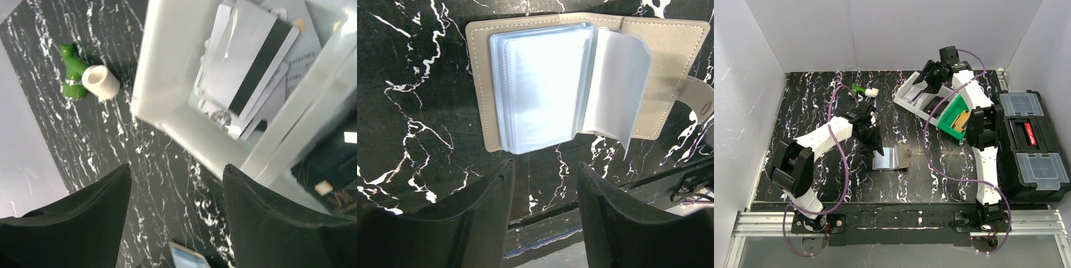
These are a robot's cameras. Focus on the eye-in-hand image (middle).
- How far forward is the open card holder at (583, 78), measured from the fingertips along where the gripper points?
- approx. 61 mm
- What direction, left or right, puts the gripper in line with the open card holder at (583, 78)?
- right
